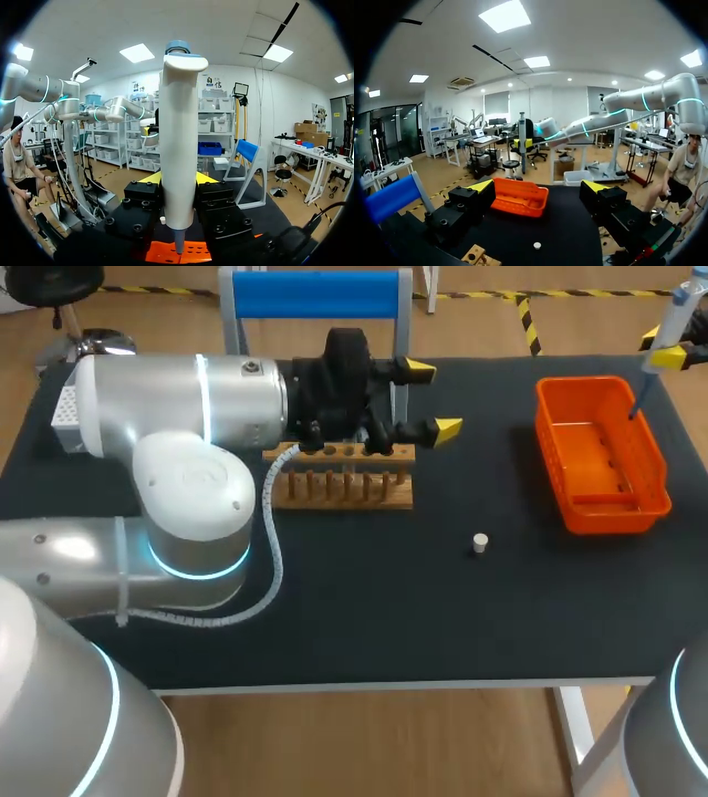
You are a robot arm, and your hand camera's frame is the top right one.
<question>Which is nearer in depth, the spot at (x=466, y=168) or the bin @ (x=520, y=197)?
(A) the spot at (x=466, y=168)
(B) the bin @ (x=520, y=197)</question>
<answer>B</answer>
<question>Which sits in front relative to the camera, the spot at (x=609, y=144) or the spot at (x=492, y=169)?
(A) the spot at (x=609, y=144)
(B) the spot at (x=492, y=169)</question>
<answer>B</answer>
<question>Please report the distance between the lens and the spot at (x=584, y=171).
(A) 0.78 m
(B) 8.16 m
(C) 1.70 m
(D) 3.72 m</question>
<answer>C</answer>
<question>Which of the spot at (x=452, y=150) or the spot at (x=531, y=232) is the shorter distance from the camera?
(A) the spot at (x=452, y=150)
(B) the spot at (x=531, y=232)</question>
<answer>B</answer>
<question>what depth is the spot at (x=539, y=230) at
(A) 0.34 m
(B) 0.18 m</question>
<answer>A</answer>
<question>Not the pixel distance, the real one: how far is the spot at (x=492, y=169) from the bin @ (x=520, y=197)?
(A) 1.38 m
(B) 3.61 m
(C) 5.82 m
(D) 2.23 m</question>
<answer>D</answer>
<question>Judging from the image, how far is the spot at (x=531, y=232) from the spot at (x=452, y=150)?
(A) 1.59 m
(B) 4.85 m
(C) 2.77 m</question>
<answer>B</answer>
